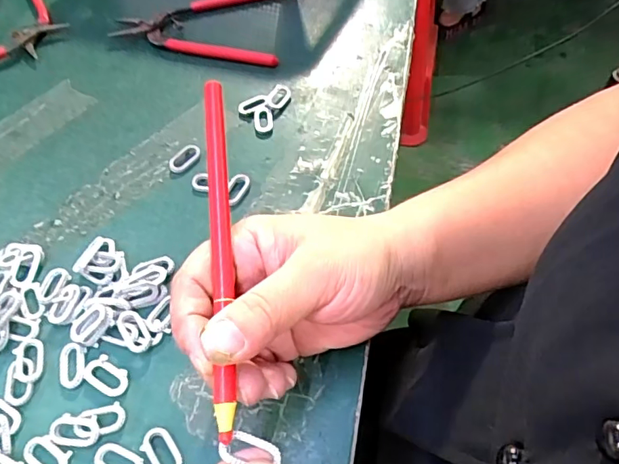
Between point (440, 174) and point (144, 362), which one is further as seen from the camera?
point (440, 174)

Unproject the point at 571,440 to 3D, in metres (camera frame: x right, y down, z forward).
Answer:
(0.072, 0.058, 0.137)

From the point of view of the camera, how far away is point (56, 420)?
0.799ft

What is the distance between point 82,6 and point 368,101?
0.293 meters

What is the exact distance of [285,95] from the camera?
37.7cm

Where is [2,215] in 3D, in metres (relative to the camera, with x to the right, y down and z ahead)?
(-0.203, -0.011, 0.329)

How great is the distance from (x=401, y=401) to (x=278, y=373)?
0.350ft

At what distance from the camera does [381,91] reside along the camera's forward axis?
1.243ft

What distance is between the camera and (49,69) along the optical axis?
1.360 feet

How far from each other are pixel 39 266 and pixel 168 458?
0.145 meters

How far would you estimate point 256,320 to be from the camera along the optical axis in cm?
19.1

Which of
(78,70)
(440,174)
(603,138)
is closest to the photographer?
(603,138)

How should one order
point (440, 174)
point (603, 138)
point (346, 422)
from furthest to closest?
1. point (440, 174)
2. point (603, 138)
3. point (346, 422)

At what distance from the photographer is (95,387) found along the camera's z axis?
255 mm

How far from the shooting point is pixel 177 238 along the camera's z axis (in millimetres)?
311

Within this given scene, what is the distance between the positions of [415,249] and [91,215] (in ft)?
0.694

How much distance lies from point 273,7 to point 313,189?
216mm

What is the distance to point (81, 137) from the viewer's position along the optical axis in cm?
36.7

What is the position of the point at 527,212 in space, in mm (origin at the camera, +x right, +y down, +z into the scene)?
(115, -10, 263)

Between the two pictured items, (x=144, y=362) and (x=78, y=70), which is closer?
(x=144, y=362)

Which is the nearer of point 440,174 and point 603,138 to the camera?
point 603,138

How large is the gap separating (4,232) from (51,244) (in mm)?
35

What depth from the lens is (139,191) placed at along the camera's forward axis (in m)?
0.334
